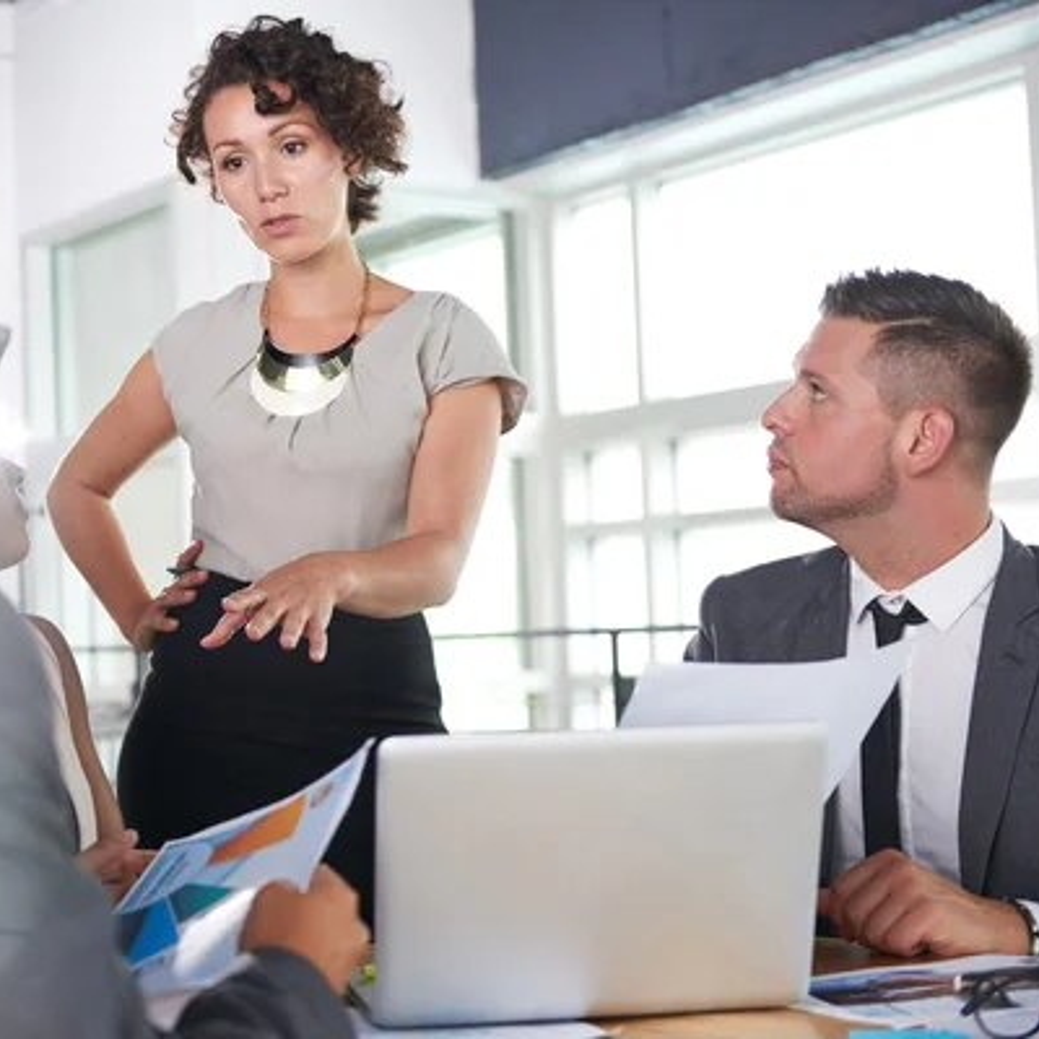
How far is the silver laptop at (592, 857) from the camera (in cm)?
111.4
